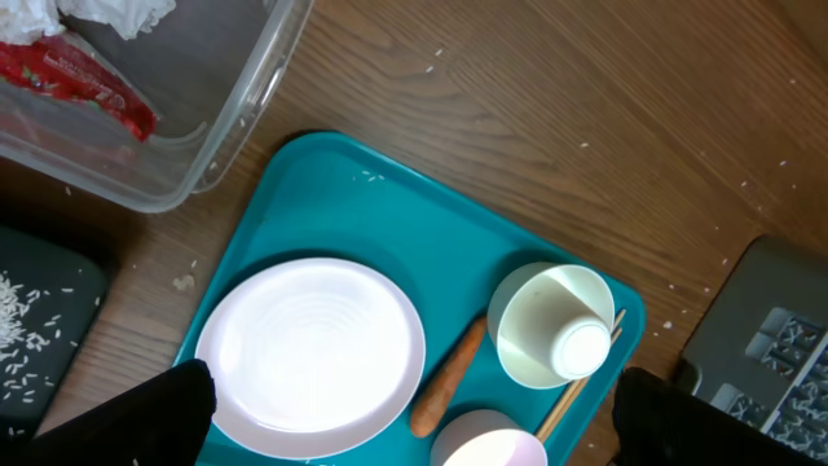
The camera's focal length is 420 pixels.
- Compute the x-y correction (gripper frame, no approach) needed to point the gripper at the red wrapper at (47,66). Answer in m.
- In the gripper's frame, pointing the fingers straight at the red wrapper at (47,66) calls for a shift of 0.213 m to the left and 0.053 m up.
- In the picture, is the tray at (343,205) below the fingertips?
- Nope.
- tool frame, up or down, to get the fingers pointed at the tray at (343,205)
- For pointing at the tray at (343,205), the required vertical shift in the end effector's frame is down.
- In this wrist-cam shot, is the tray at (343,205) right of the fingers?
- Nope.
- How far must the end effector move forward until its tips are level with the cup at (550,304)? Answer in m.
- Looking down the gripper's axis, the fingertips are behind the cup at (550,304) by 0.218 m.
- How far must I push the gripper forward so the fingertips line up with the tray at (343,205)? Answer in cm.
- Counting only the direction the gripper points, the tray at (343,205) is ahead of the jaw tips by 24.7 cm.
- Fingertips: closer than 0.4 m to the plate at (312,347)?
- Yep.
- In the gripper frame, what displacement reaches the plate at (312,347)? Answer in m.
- In the gripper's own frame, the offset from the fingertips to the plate at (312,347) is 0.088 m to the left, 0.175 m down and 0.211 m forward.
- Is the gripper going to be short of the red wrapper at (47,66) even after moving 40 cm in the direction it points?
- Nope.
